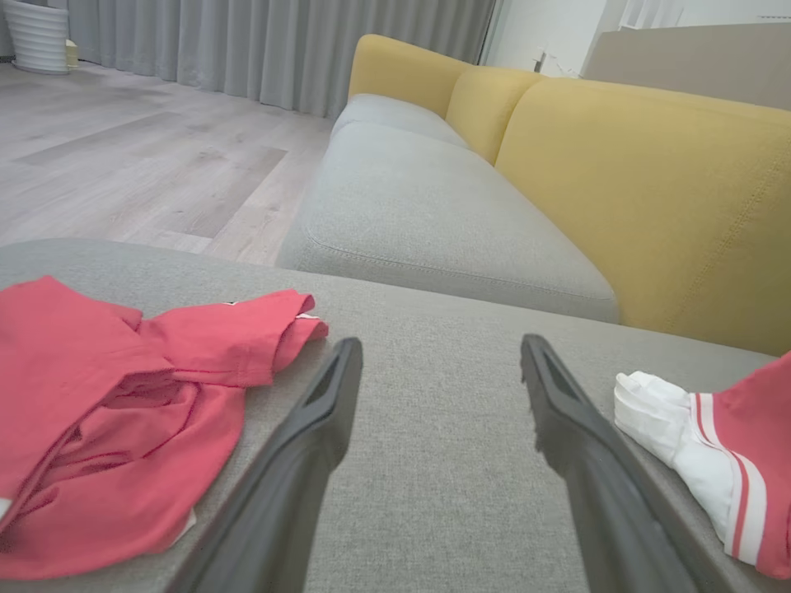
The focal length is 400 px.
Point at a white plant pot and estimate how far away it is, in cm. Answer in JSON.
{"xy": [37, 23], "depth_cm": 215.0}
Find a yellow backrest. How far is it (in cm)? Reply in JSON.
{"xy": [718, 198], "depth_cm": 58.8}
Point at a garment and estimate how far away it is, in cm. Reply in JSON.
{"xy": [77, 400], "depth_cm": 16.0}
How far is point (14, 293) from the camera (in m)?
0.20
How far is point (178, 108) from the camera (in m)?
2.35
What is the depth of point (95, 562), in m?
0.14
